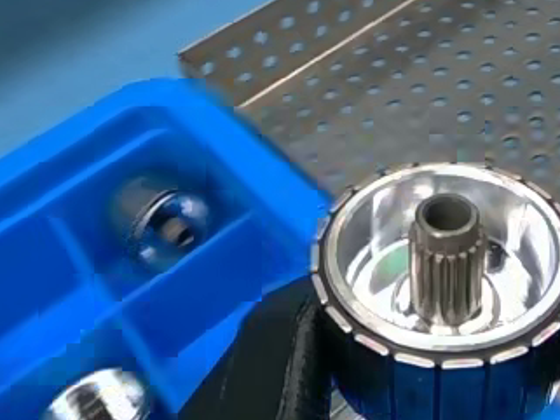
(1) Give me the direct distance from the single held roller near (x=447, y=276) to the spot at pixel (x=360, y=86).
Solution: 0.239 metres.
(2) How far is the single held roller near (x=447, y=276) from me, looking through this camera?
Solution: 0.081 metres.
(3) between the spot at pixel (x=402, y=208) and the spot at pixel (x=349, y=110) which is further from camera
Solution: The spot at pixel (x=349, y=110).
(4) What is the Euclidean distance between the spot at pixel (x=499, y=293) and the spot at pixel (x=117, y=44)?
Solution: 0.338 metres.
